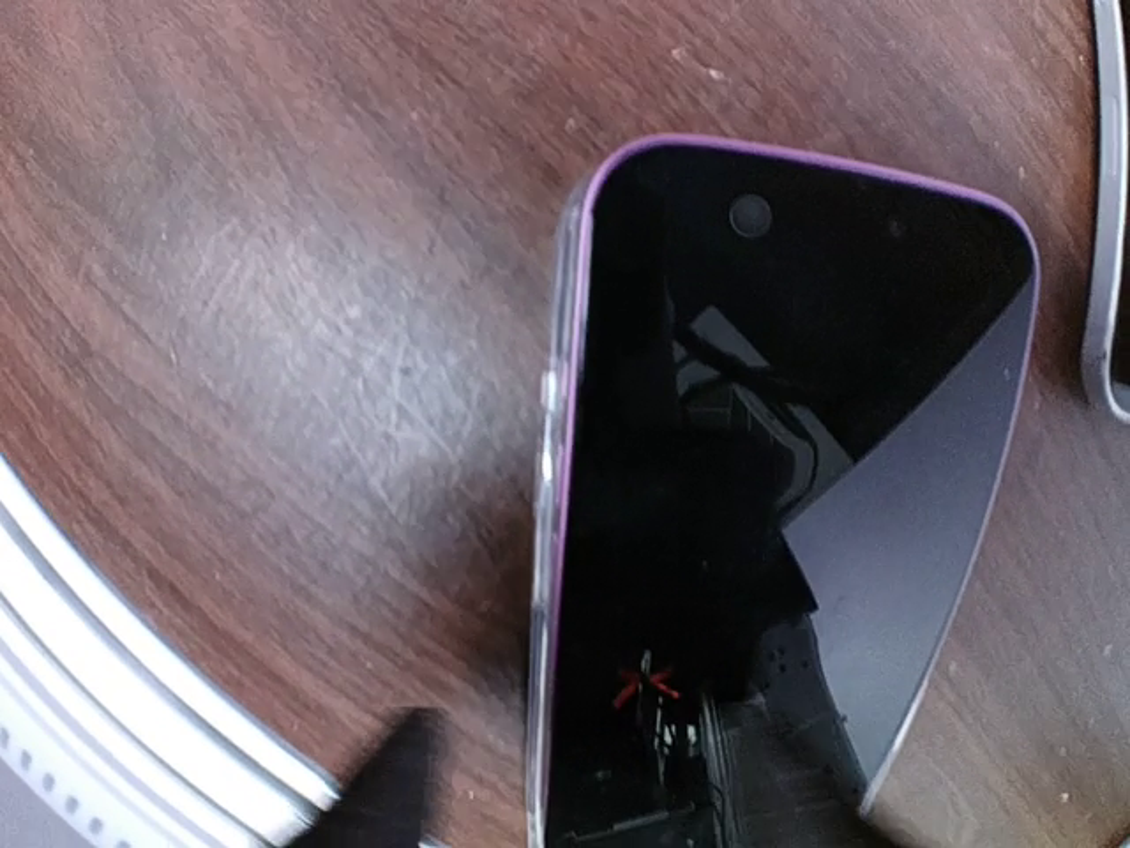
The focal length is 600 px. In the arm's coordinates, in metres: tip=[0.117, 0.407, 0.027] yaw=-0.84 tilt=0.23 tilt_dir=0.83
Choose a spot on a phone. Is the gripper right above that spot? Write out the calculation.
Phone: pixel (783, 380)
Where the gripper would land: (583, 726)
Offset right in the picture ≈ 0.028 m
Offset up in the picture ≈ 0.061 m
Picture right, in the arm's axes = (cos(yaw), sin(yaw)) = (cos(-0.84), sin(-0.84)) = (0.667, -0.745)
Picture up, in the arm's axes = (-sin(yaw), cos(yaw)) = (0.745, 0.667)
Move = offset right × picture right + offset up × picture up = 0.028 × (0.667, -0.745) + 0.061 × (0.745, 0.667) = (0.064, 0.020) m
New position = tip + move = (0.117, 0.407) + (0.064, 0.020) = (0.181, 0.427) m
Length of the move = √(0.064² + 0.020²) = 0.067 m
Lined up (within 0.02 m)? 0.067 ≥ 0.02, so no
